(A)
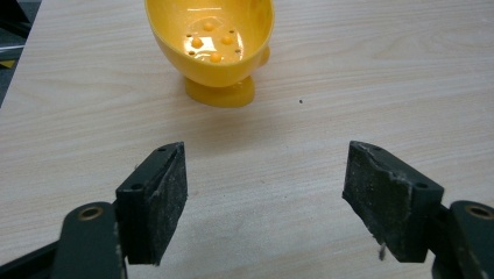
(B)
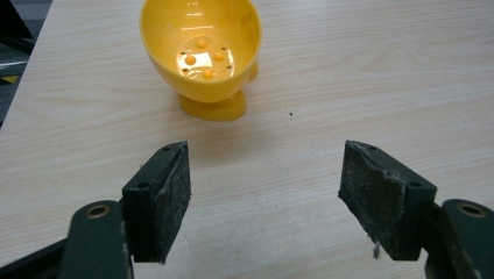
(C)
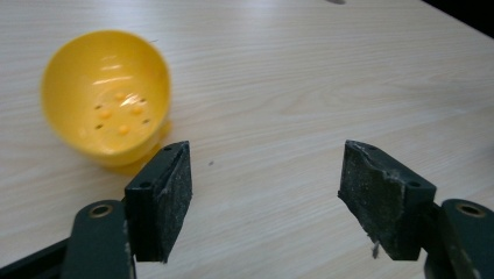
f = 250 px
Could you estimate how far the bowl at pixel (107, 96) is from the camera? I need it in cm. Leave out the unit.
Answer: 19.7
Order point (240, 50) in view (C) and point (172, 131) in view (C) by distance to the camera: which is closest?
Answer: point (172, 131) in view (C)
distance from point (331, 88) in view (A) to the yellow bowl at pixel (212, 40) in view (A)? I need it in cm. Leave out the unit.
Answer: 9.8
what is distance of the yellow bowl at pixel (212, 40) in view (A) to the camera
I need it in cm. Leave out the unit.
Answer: 18.4
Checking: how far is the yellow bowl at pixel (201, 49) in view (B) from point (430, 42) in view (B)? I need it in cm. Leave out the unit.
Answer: 24.6
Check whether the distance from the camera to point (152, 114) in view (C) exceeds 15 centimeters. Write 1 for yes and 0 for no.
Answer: 1
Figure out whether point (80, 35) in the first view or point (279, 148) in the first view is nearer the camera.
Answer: point (279, 148) in the first view
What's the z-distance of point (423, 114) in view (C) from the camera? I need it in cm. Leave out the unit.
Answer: 29.3
